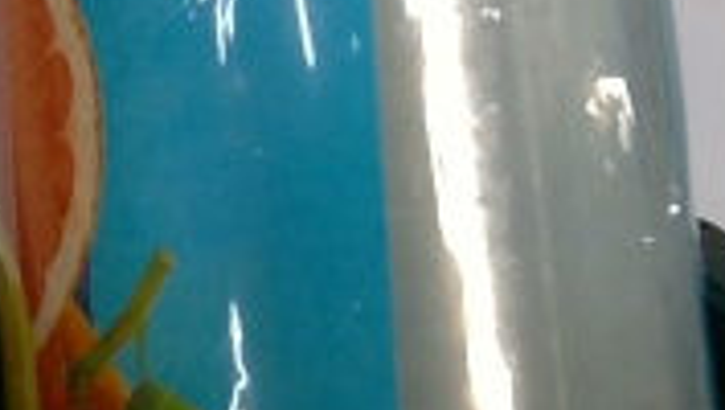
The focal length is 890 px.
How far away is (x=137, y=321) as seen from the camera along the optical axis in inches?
2.63

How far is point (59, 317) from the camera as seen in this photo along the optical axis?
6.8cm

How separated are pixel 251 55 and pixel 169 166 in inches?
0.41

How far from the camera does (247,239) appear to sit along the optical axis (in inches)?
2.62

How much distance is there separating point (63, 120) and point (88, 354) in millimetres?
19

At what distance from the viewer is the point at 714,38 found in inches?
12.85

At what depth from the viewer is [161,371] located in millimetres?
66

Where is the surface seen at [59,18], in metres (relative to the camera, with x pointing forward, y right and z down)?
(0.069, -0.024, -0.015)

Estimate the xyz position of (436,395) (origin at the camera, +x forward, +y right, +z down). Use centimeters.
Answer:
(6.8, 0.5, 1.4)

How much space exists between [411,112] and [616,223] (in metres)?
0.02

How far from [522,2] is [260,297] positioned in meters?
0.03

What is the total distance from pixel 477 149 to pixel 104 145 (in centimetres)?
2.9

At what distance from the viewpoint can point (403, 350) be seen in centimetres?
6.8

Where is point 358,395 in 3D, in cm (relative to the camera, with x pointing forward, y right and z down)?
(6.7, -0.1, 1.4)

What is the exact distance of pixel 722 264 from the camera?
0.09 m

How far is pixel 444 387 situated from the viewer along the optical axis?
0.07 metres

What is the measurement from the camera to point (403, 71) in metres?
0.07
